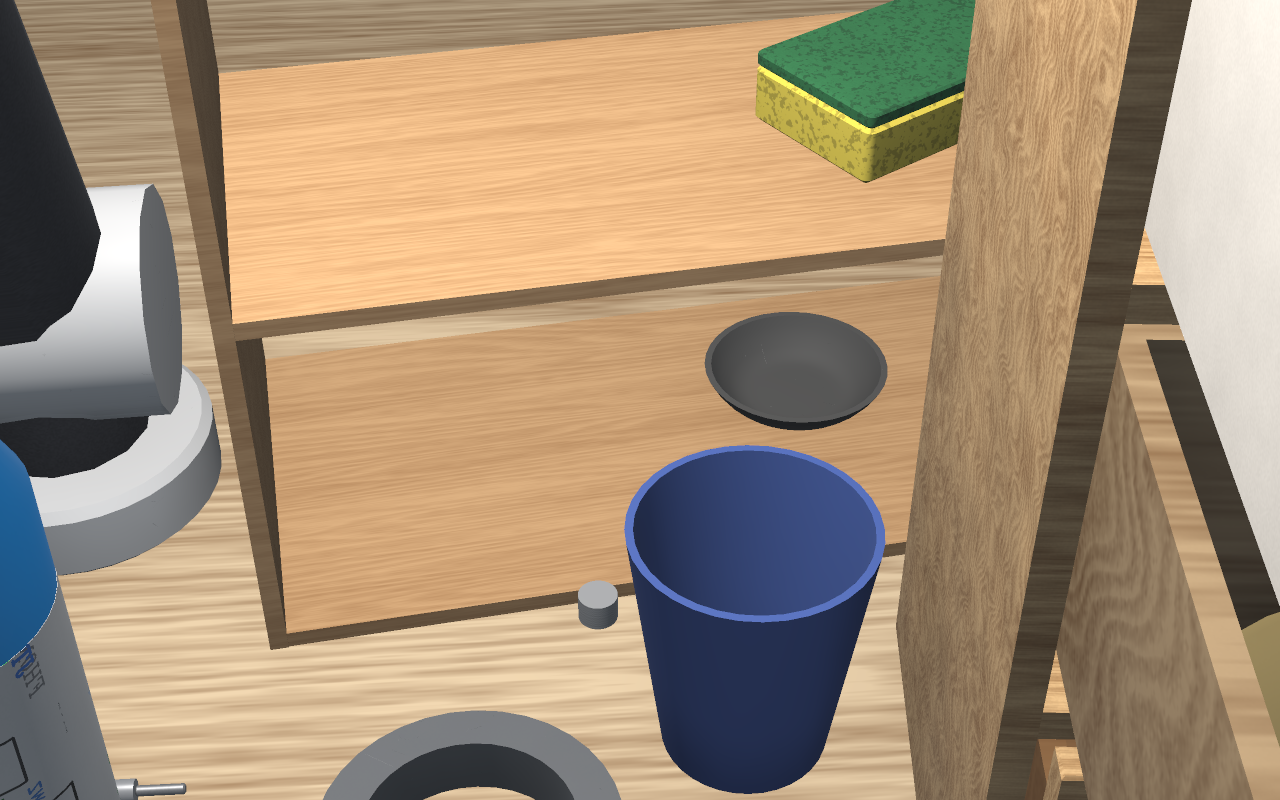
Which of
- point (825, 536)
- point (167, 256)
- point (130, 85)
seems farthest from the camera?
point (130, 85)

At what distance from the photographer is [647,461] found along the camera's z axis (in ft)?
2.58

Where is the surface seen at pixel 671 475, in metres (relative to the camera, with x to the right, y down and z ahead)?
(0.011, 0.027, 0.637)

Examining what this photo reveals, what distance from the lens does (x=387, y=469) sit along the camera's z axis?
78.3cm

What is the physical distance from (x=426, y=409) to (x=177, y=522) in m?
0.13

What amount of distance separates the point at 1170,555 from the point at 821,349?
0.46 meters

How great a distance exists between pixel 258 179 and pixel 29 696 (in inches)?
9.63

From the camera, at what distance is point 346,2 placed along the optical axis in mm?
1162

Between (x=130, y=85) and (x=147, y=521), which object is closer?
(x=147, y=521)

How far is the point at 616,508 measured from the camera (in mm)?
763

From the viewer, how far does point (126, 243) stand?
27.15 inches

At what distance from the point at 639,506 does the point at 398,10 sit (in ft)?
2.05

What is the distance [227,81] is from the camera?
747 mm

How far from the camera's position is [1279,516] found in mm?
317

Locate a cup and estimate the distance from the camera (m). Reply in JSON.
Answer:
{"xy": [759, 561], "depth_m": 0.670}

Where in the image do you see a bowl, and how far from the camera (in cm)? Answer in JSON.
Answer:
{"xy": [795, 369], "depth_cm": 83.4}

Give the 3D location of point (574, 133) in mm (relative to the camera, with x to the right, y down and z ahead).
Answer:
(-26, -107, 713)

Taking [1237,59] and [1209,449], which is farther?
[1209,449]

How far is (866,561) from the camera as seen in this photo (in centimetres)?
62.2
